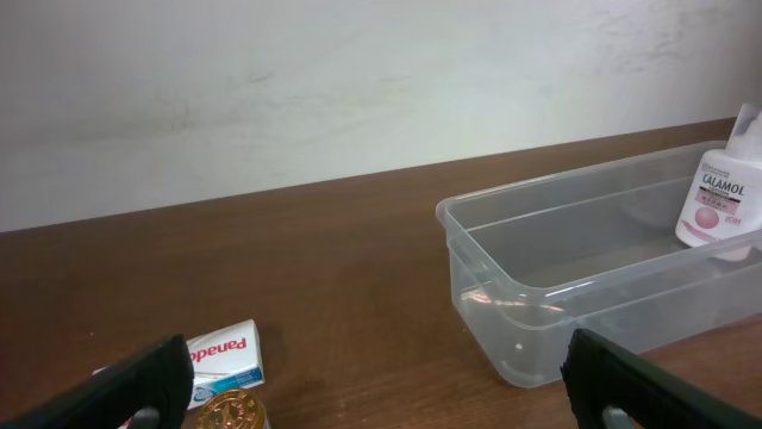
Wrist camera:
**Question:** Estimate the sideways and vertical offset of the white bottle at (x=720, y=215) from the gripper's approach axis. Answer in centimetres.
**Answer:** 32.4 cm to the right and 8.8 cm down

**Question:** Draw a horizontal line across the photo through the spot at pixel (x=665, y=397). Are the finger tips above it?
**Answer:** yes

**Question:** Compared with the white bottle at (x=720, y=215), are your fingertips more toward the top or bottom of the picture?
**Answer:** bottom

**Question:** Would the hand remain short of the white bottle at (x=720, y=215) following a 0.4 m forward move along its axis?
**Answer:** no

